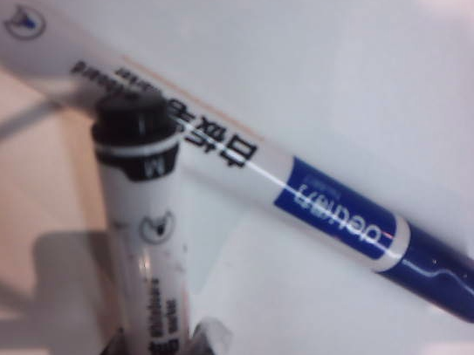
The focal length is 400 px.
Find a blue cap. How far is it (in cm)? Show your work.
Location: (434, 271)
Endpoints: (426, 298), (453, 249)
Span in pixels = √((453 − 426)² + (298 − 249)²) = 56 px
Actual span ≈ 1.4 cm
Depth = focal length × actual span ÷ span in pixels = 400 × 1.4 ÷ 56 = 10.0 cm
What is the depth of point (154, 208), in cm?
7.4
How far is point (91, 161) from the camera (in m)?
0.098
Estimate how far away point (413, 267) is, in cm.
9.6
